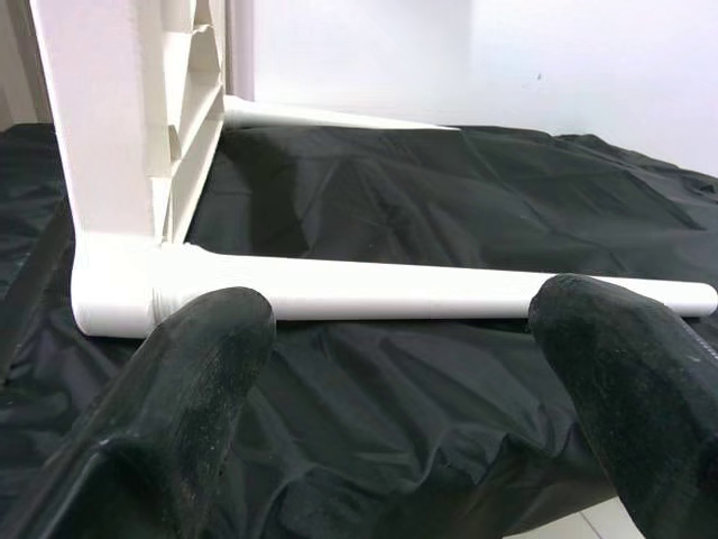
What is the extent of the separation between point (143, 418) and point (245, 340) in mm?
27

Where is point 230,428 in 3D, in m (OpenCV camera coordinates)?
(-0.024, 0.028, 0.081)

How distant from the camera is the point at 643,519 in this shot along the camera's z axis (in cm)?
6.8

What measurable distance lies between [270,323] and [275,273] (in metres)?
0.145

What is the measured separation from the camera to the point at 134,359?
0.066 m

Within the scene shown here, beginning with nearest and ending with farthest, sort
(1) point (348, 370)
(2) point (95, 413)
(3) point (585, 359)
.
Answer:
(2) point (95, 413), (3) point (585, 359), (1) point (348, 370)

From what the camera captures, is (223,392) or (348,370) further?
(348,370)

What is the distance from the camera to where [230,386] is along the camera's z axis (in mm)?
78

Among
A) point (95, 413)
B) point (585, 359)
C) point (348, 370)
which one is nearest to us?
point (95, 413)

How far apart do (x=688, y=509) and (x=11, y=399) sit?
0.719 ft

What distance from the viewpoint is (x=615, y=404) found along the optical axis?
0.073m

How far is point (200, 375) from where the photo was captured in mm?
67

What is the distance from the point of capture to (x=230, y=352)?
0.254ft

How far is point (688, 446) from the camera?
60 millimetres

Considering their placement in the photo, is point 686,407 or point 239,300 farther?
point 239,300

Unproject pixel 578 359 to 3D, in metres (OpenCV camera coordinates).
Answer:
(0.039, 0.017, 0.083)

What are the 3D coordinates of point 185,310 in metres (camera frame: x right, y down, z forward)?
(-0.031, 0.007, 0.079)

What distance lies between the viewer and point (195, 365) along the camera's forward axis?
6.8 cm

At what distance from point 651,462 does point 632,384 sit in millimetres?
11

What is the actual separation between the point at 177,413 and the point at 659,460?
67 millimetres

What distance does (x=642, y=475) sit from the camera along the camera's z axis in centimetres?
6.8

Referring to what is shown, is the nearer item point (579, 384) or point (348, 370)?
point (579, 384)
